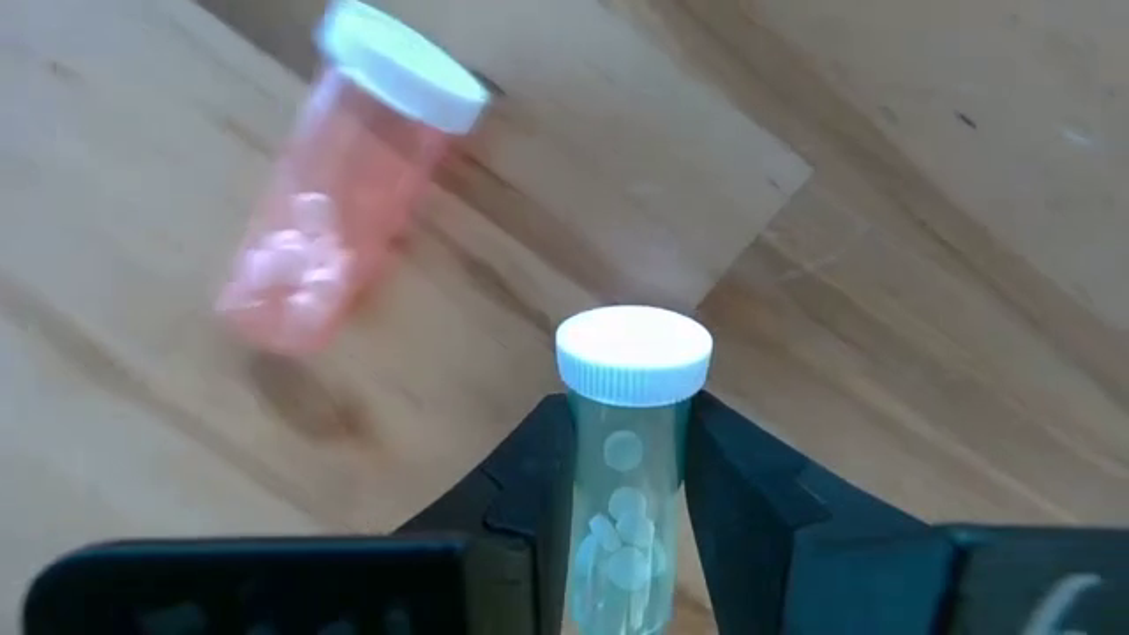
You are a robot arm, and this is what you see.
| the white cap at column 630, row 353 physical width | 2.4 cm |
| the pink bottle at column 336, row 194 distance to camera | 10.9 cm |
| range the white cap at column 630, row 353 to the pale green medicine bottle at column 621, row 512 | 2.6 cm |
